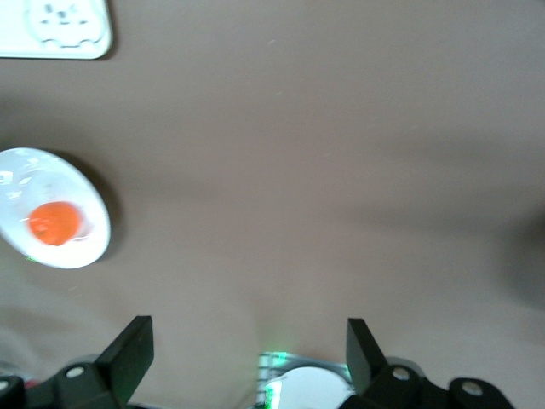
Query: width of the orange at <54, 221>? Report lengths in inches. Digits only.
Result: 3
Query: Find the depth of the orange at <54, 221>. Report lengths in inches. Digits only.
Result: 21
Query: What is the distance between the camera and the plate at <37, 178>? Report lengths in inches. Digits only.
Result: 22
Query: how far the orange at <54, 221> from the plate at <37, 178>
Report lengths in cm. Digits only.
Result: 9
